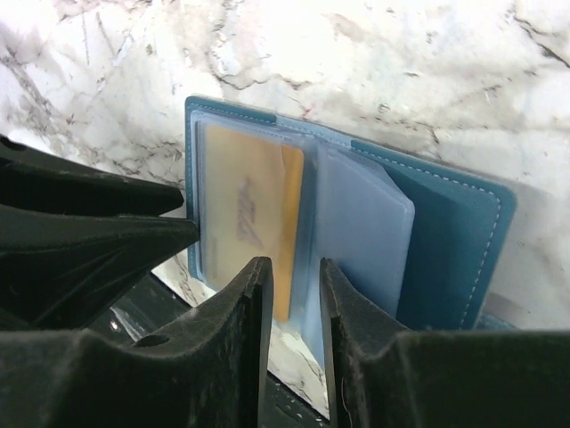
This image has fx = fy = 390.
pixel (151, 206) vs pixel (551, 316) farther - Pixel (151, 206)
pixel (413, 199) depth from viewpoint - 13.3 centimeters
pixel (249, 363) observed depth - 10.3 centimeters
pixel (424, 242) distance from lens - 13.5 centimeters
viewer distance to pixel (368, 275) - 13.9 centimeters
